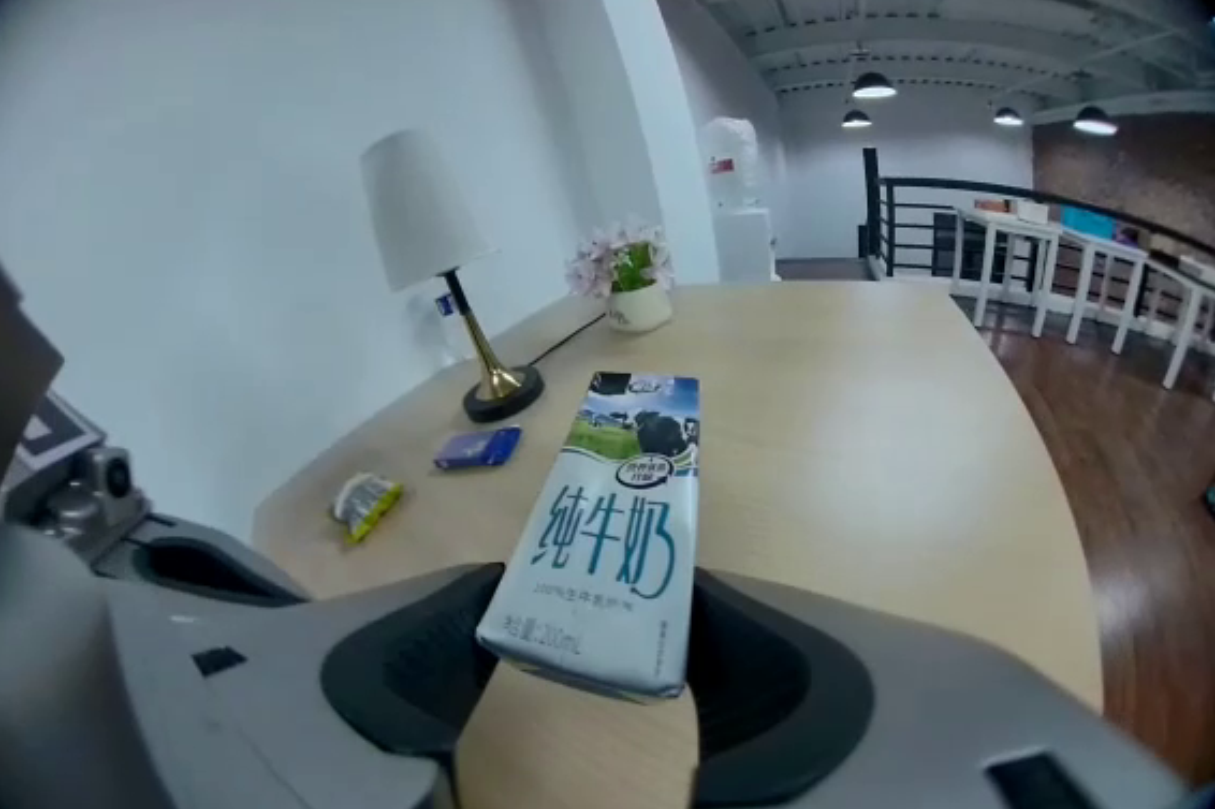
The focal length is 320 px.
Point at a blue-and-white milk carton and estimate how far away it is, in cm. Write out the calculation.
Pixel: (608, 522)
Opposite edges: (527, 525), (696, 539)
Size in the image = √((696 - 527)² + (539 - 525)²) = 170 px
Physical size ≈ 4.7 cm
Depth = focal length × physical size / size in the image = 320 × 4.7 / 170 = 8.8 cm
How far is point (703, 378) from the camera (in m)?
0.388
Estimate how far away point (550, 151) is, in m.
0.875
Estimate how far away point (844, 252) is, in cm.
415.4
